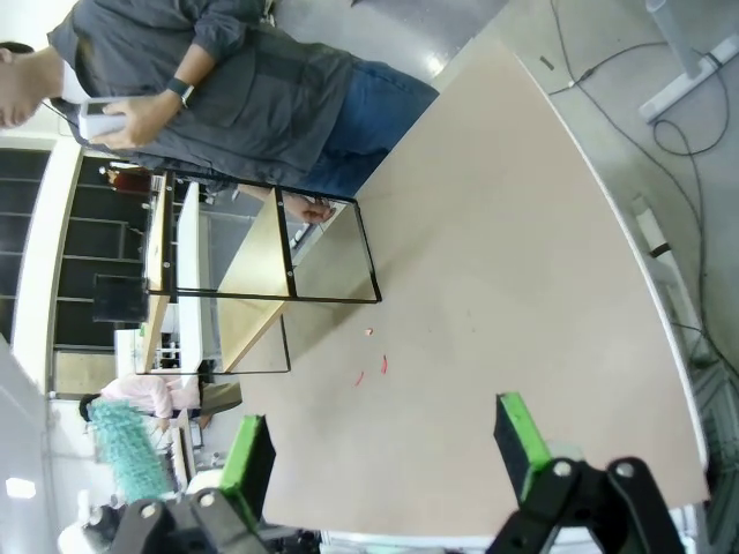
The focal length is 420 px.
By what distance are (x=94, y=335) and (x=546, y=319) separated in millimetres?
6296

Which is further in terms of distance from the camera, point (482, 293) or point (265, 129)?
point (265, 129)

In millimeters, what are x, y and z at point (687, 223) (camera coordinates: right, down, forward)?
(898, -176, 916)

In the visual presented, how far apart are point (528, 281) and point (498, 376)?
0.119 metres

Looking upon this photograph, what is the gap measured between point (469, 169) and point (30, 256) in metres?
6.698

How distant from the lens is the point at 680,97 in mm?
880

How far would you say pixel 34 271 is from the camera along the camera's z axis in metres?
4.665

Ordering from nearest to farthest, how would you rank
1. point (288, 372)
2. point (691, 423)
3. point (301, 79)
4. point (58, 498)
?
point (691, 423)
point (301, 79)
point (288, 372)
point (58, 498)

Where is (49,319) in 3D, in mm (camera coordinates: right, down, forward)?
(-4586, 481, 4630)

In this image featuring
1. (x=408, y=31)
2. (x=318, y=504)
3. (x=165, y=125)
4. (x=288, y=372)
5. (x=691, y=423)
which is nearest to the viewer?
(x=691, y=423)

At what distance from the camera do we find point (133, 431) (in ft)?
1.974

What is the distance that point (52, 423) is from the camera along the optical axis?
4248 millimetres

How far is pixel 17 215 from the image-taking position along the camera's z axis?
473.3cm

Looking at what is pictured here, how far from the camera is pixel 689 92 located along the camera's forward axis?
2.845 ft

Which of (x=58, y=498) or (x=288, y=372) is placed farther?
(x=58, y=498)

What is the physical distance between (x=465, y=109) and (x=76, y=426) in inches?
241.98

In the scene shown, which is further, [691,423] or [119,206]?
[119,206]

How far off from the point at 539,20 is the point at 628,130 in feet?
2.055

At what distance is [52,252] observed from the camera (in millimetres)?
4931

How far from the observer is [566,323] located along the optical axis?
0.397m

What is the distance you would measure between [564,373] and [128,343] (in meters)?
5.122

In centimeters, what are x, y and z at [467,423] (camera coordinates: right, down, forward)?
(12.4, 17.6, 50.1)

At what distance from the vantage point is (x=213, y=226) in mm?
2338
